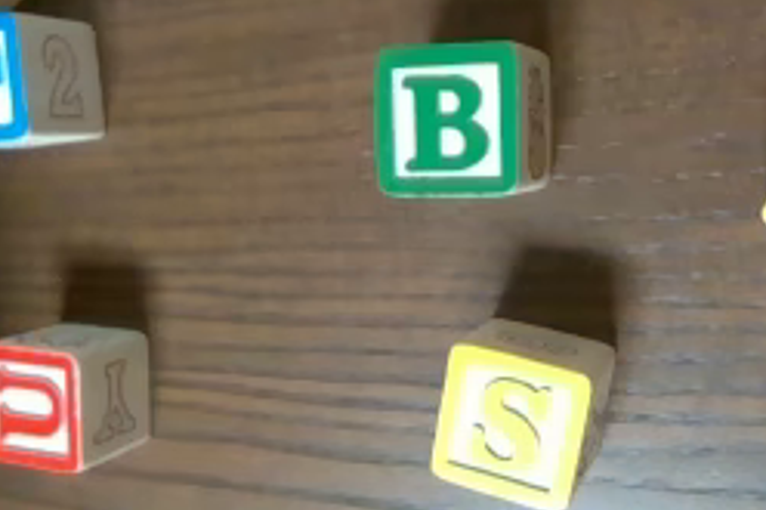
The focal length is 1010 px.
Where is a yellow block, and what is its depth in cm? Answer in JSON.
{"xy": [514, 418], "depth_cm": 20.3}
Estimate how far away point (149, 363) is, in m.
0.269
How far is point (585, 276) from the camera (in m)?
0.225
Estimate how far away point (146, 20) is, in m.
0.256
